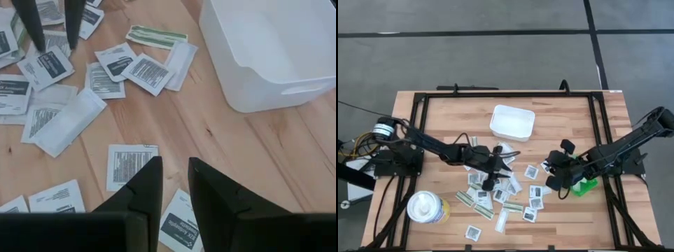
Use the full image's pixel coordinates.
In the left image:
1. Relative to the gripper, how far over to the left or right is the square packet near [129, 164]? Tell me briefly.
1.7 inches to the left, roughly.
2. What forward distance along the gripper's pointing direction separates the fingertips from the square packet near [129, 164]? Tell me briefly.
Around 4.9 inches forward.
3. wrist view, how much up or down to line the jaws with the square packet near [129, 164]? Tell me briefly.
Should be 2.9 inches down.
